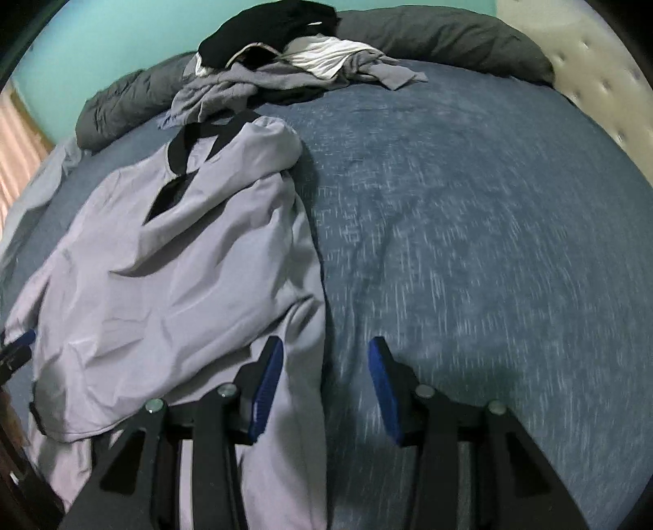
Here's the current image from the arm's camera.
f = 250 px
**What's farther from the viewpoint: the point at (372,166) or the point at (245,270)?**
the point at (372,166)

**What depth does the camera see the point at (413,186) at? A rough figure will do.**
227 millimetres

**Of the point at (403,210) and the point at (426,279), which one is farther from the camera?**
the point at (403,210)

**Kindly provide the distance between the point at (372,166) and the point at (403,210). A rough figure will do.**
72 millimetres

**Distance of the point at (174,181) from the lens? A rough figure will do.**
281 millimetres

